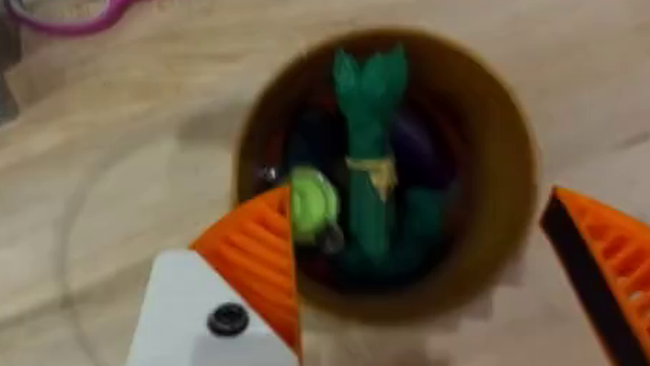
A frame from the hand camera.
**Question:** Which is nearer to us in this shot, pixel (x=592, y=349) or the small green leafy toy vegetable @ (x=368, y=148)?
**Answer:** the small green leafy toy vegetable @ (x=368, y=148)

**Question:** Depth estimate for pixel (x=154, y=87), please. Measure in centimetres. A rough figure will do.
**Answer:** 35 cm

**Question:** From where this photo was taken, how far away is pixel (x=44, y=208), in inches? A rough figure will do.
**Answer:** 13 in

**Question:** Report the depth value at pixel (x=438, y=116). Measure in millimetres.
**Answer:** 300 mm

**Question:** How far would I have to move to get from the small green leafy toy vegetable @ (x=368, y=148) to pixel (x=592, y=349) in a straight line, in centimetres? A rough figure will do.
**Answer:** 20 cm

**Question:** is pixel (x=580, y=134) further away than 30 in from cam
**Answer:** nope

